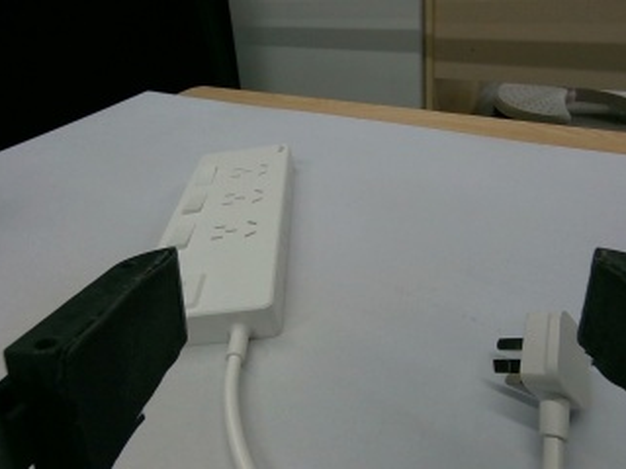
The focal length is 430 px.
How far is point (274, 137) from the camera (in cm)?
48.1
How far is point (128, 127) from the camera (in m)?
0.565
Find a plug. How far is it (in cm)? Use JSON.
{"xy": [550, 370], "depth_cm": 17.3}
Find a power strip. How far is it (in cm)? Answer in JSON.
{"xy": [227, 229], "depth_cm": 29.7}
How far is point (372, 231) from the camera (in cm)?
31.8
